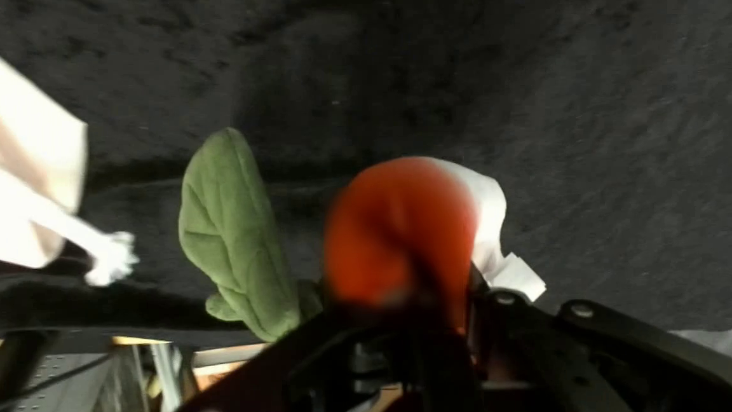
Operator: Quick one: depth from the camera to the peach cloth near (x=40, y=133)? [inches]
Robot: 10.3 in
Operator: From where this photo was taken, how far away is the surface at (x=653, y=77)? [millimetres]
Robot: 306 mm
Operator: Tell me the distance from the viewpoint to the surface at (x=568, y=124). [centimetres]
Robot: 31.7 cm
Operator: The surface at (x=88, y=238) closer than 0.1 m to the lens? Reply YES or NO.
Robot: NO
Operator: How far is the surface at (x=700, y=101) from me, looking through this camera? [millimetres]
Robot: 319 mm
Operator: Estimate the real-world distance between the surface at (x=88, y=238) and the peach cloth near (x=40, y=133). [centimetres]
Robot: 7.1 cm
